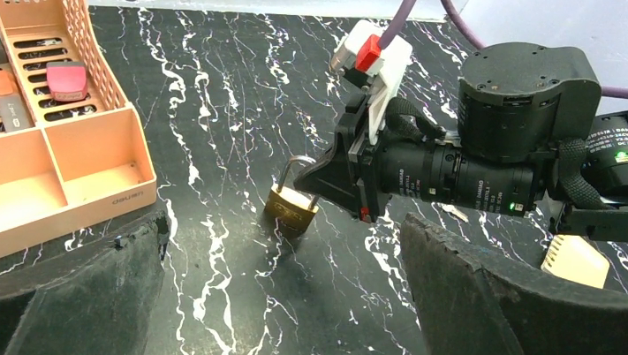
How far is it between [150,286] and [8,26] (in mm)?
546

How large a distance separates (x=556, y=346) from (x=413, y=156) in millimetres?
233

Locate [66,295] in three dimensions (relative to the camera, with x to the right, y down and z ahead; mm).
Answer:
(-52, 25, 76)

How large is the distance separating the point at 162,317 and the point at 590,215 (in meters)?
0.347

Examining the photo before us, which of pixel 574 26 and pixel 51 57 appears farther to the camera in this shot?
pixel 574 26

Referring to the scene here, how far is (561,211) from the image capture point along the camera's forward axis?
26.1 centimetres

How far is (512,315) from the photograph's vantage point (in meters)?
0.078

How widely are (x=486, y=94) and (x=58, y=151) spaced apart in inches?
14.61

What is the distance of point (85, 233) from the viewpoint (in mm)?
370

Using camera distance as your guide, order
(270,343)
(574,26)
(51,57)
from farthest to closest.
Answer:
(574,26) > (51,57) > (270,343)

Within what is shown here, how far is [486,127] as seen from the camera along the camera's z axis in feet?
0.795

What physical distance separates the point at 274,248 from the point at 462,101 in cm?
26.4

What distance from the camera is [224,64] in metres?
0.595

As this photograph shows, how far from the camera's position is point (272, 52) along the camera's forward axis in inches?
25.75

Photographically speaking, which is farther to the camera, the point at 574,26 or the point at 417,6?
the point at 417,6

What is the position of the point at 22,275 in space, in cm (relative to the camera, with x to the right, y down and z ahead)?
(-6.4, 2.2, 8.0)

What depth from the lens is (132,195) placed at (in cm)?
38.0

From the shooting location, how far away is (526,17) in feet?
2.750

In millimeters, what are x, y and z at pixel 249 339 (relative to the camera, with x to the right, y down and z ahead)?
(-62, 155, 363)

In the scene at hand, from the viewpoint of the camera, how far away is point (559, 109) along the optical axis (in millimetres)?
229

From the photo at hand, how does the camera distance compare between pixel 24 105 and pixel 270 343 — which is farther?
pixel 24 105

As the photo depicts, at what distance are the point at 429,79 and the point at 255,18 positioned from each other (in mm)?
356

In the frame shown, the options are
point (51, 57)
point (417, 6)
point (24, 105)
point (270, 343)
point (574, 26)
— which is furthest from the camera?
point (417, 6)
